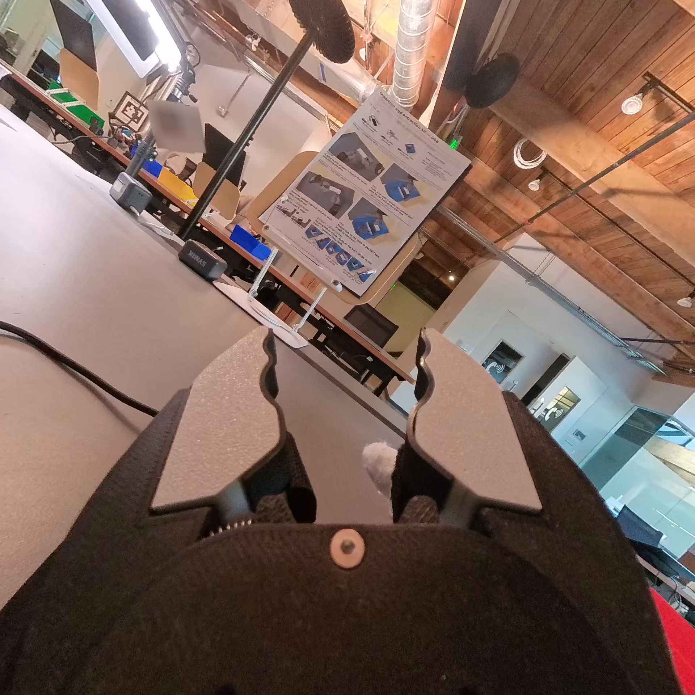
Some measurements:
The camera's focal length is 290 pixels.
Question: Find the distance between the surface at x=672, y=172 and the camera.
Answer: 8.2 feet

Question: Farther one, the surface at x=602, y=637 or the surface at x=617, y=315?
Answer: the surface at x=617, y=315

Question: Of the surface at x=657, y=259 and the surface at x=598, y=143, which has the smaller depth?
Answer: the surface at x=598, y=143

